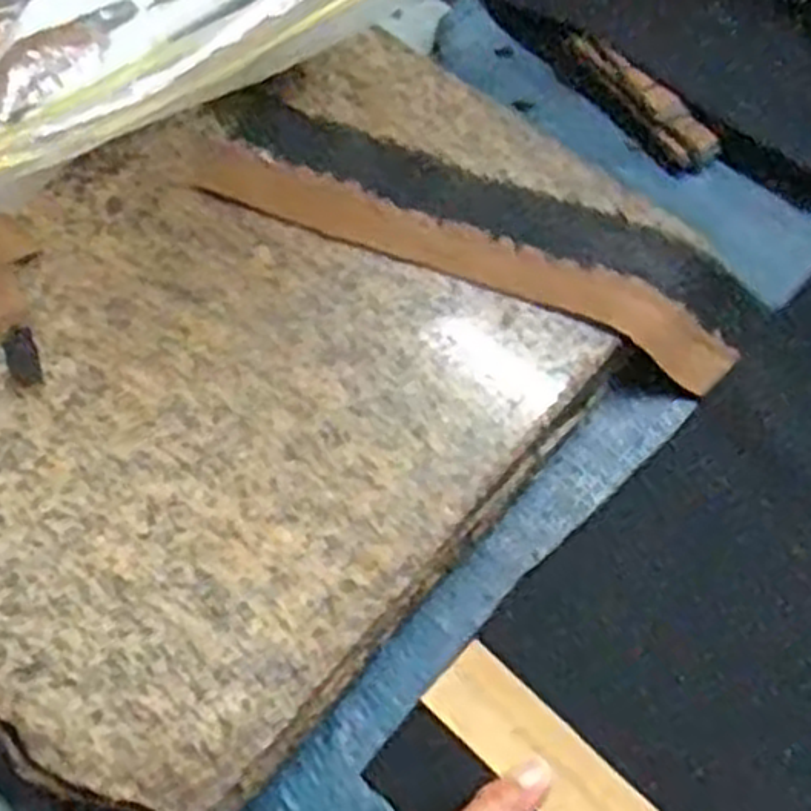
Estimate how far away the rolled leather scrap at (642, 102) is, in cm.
42.8
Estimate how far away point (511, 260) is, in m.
0.373
